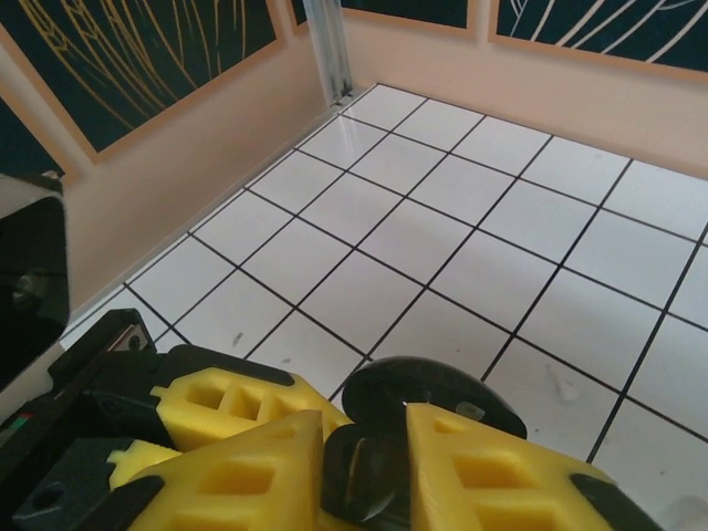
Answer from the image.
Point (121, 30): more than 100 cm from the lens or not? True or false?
false
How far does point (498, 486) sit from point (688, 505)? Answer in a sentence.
distance from point (688, 505) to point (498, 486) is roughly 35.0 cm
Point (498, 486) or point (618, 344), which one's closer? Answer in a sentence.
Of point (618, 344) and point (498, 486), the one in front from the camera's view is point (498, 486).
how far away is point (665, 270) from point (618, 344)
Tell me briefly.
Straight-line distance, point (618, 344) to point (665, 270): 10.4 cm.
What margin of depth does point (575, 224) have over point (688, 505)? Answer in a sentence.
In this image, point (575, 224) is behind point (688, 505) by roughly 17.2 cm.
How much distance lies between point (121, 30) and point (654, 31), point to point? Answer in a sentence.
Point (654, 31) lies at a distance from point (121, 30) of about 56.9 cm.
